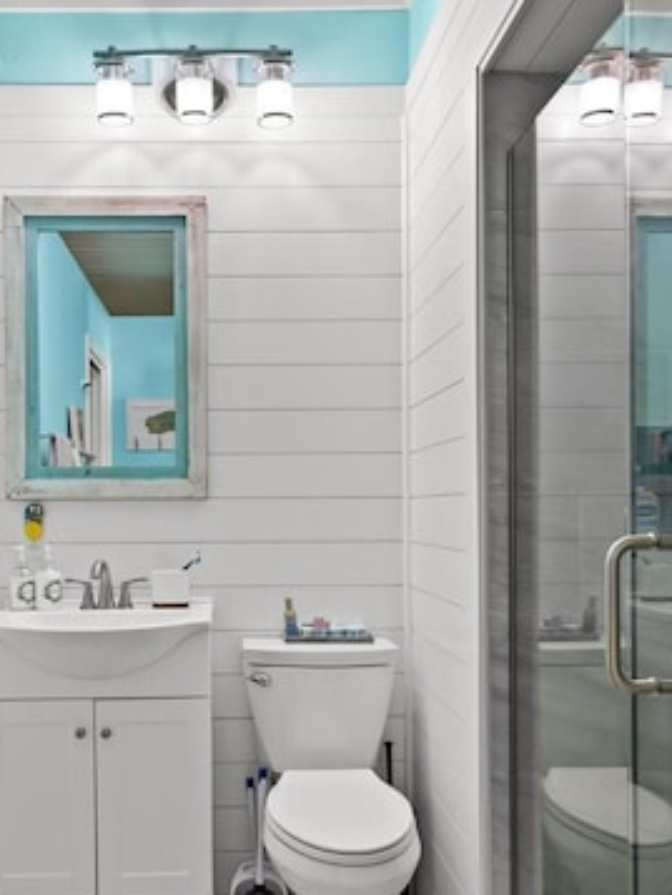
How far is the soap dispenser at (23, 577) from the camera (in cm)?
280.3
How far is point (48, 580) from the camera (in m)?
2.81
